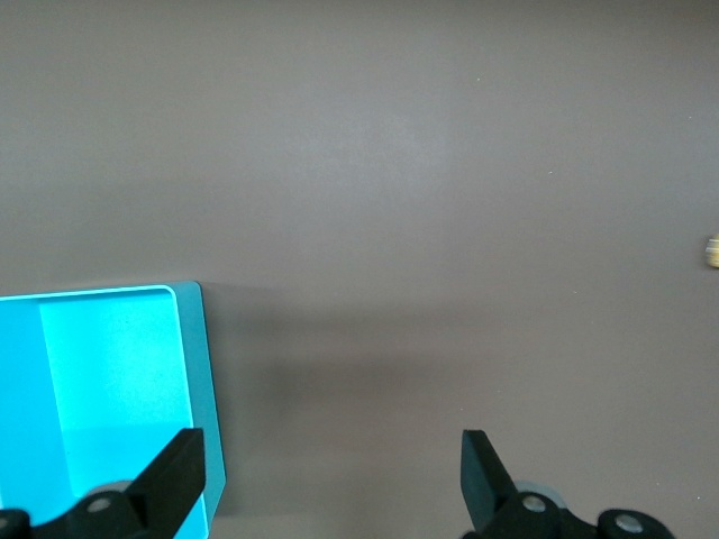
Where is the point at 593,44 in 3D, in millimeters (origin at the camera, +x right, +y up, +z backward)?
(293, 292, -548)

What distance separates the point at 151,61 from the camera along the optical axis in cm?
54.3

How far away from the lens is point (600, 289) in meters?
0.593

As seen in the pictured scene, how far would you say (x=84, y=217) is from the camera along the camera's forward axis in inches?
22.40

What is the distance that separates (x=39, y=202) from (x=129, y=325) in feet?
0.644

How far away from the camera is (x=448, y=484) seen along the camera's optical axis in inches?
24.82

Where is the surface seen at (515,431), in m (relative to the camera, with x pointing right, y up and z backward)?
(0.218, -0.226, -0.621)

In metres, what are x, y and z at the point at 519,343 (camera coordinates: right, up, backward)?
(0.217, -0.095, -0.602)

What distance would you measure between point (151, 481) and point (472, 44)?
58.5cm

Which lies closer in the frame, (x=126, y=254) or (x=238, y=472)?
(x=126, y=254)

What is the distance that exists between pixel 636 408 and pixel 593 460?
98 millimetres

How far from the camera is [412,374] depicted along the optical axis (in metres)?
0.606

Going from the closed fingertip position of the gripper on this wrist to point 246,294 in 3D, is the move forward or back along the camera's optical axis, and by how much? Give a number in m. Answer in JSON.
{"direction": "forward", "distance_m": 0.422}

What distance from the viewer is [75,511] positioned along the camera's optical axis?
0.103m

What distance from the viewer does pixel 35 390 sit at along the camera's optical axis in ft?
1.854

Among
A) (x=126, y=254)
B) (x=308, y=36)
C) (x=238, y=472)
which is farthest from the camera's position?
(x=238, y=472)

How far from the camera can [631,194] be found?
57.5cm

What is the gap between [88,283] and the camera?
0.581 m

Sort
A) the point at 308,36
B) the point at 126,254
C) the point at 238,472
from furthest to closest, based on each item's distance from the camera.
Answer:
the point at 238,472 → the point at 126,254 → the point at 308,36

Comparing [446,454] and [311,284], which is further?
[446,454]

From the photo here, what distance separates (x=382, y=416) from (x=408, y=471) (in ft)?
0.306

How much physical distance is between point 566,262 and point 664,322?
0.549 ft

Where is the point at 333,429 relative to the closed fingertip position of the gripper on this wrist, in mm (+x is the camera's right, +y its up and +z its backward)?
(-32, -158, -452)

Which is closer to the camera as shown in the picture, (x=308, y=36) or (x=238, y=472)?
(x=308, y=36)

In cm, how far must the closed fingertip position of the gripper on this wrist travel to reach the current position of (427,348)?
45.0

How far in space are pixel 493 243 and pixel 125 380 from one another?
0.537 metres

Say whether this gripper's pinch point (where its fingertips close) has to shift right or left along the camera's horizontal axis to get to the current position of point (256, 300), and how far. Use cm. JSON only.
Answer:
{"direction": "left", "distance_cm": 13.3}
